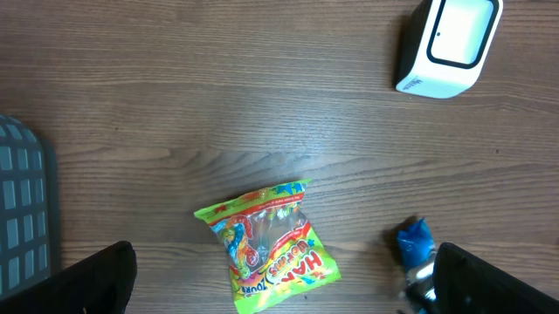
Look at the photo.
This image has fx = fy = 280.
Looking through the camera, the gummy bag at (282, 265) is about 0.355 metres away.
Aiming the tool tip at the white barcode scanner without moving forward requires 0.206 metres right and 0.068 metres up.
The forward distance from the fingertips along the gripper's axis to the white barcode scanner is 0.303 metres.
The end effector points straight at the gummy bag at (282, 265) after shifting 0.002 metres right and 0.205 metres down.
